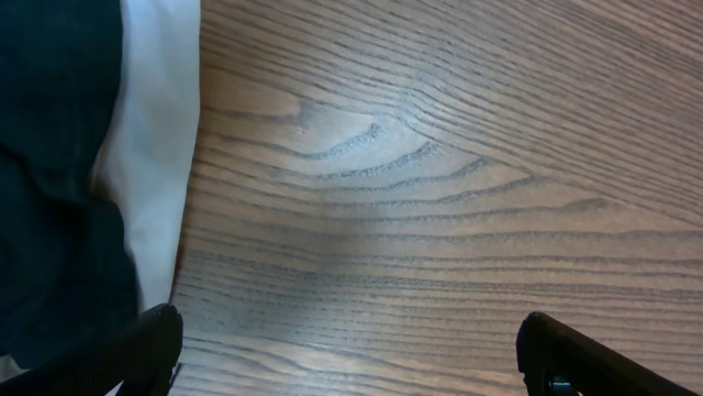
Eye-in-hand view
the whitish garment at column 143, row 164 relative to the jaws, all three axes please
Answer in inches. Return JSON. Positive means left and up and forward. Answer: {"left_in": 3.2, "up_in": 0.9, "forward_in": 2.3}
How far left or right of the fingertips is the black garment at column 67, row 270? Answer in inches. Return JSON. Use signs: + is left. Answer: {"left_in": 4.2}
